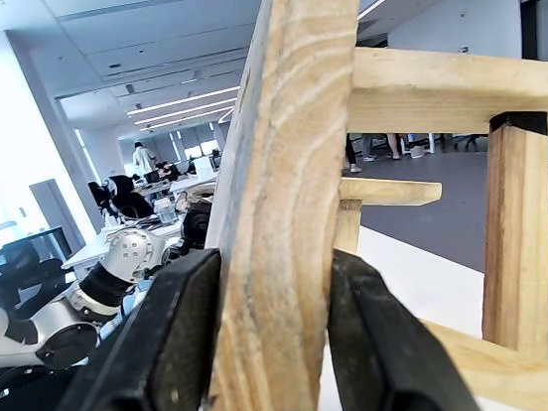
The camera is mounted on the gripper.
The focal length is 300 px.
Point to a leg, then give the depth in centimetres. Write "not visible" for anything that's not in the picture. 516,249, 11.5 centimetres
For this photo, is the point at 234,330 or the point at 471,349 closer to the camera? The point at 234,330.
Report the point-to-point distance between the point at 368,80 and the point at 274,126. 4.4 centimetres.
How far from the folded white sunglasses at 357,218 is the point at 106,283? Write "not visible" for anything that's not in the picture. not visible
